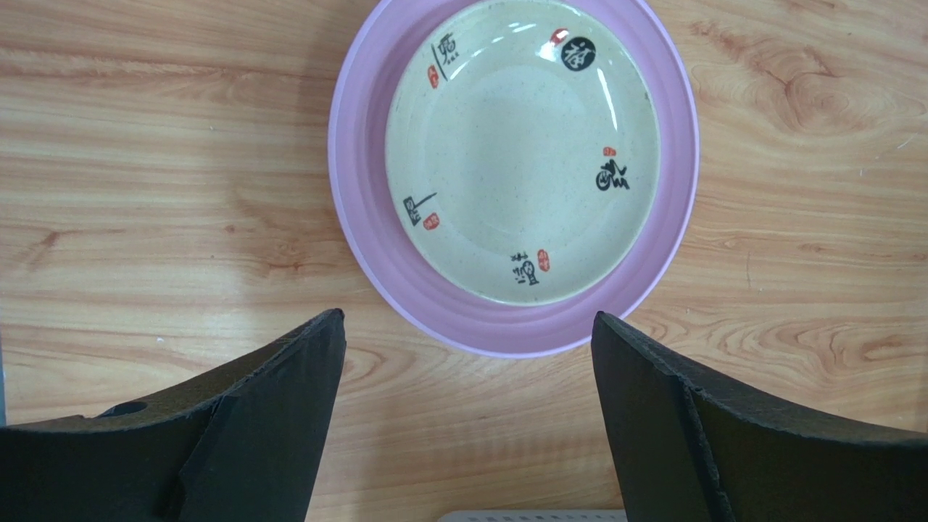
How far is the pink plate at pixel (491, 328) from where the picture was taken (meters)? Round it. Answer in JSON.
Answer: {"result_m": 0.24}
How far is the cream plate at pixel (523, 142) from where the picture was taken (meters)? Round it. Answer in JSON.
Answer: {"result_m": 0.25}
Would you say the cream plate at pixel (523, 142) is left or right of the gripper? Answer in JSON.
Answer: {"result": "right"}
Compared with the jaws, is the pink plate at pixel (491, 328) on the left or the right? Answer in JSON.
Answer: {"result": "right"}
